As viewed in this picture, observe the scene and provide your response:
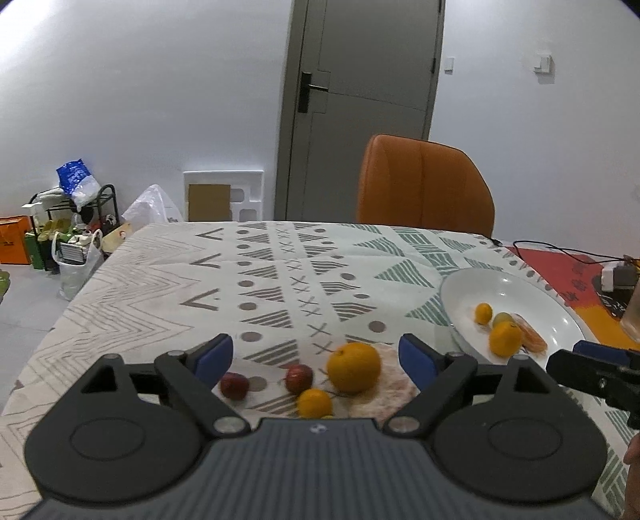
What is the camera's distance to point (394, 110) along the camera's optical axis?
1.506 metres

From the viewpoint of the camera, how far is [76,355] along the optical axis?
199 mm

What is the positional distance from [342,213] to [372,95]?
729mm

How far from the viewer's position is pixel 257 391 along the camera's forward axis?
215mm

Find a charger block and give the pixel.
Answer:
(618, 276)

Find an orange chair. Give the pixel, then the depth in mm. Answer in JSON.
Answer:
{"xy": [424, 184], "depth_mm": 795}

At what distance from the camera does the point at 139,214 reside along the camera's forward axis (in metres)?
1.334

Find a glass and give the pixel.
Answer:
[633, 316]

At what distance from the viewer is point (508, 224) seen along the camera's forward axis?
1.060 metres

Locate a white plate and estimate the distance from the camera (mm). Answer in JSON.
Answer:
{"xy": [516, 286], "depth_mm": 336}

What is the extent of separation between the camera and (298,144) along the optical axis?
60.47 inches

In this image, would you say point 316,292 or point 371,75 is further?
point 371,75

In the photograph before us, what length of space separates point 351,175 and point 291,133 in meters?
0.427

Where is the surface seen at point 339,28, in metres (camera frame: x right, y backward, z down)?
(0.121, -1.220, -1.290)

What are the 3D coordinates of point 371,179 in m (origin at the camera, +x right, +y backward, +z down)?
(0.128, -0.678, -0.210)

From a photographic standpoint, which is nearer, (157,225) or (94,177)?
(157,225)

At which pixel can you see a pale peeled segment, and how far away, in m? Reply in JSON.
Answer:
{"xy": [394, 388], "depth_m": 0.212}

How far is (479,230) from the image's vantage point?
79.9cm

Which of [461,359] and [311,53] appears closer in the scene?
[461,359]

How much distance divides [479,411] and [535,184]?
1.205 m

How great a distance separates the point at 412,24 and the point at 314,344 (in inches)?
73.34

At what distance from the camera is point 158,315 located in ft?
0.881
